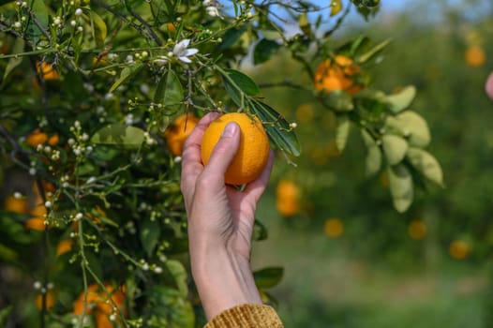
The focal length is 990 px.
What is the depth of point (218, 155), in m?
0.977
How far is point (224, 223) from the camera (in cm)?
101.0
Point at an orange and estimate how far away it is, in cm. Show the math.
Pixel: (246, 149)
Opposite edges: (221, 115), (257, 177)
Size in pixels = sqrt((257 - 221)^2 + (177 - 115)^2) = 72 px
Physical size ≈ 7.3 cm
Distance = focal length * physical size / size in pixels = 990 * 7.3 / 72 = 100.4 cm
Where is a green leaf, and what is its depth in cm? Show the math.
Pixel: (276, 127)
Opposite edges: (254, 100), (299, 155)
Size in pixels = sqrt((299 - 254)^2 + (155 - 100)^2) = 71 px
Physical size ≈ 7.2 cm
Distance = focal length * physical size / size in pixels = 990 * 7.2 / 71 = 100.4 cm
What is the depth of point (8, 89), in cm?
129.6
